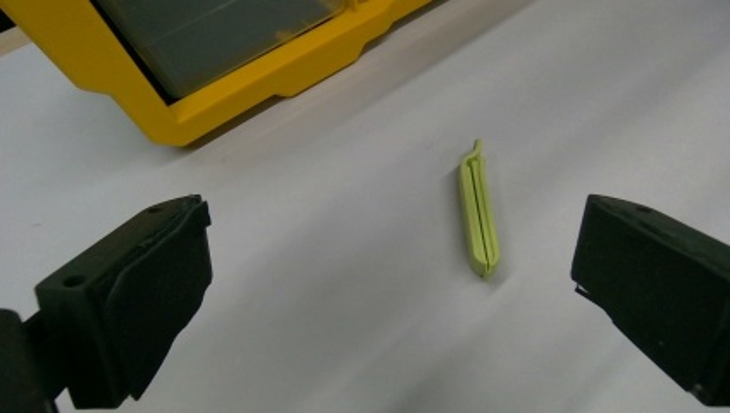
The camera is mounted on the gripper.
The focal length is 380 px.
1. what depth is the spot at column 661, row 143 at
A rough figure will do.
7 inches.
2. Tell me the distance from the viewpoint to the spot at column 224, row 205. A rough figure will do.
7 inches.
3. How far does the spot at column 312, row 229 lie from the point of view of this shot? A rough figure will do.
7 inches.
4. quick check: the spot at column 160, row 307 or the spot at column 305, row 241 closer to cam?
The spot at column 160, row 307.
